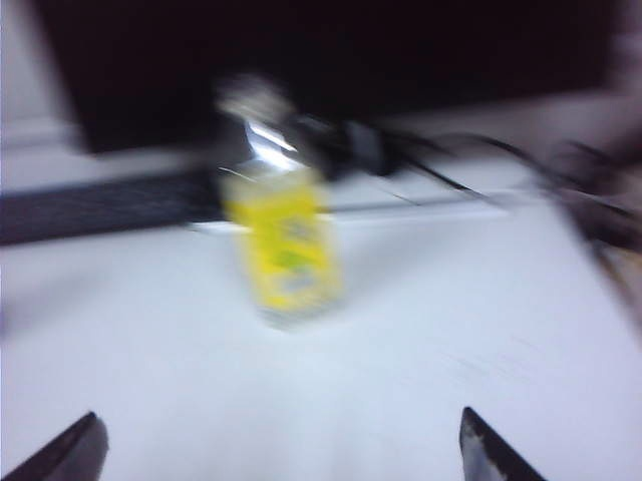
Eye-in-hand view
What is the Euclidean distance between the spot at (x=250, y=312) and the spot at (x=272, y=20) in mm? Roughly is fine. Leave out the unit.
262

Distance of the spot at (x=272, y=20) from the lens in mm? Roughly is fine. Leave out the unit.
414

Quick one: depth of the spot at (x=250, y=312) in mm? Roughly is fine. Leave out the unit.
358

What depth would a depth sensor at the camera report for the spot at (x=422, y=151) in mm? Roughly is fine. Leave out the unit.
559

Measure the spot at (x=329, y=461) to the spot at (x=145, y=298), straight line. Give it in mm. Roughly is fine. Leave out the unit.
238

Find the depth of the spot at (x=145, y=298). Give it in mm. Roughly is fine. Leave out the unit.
401

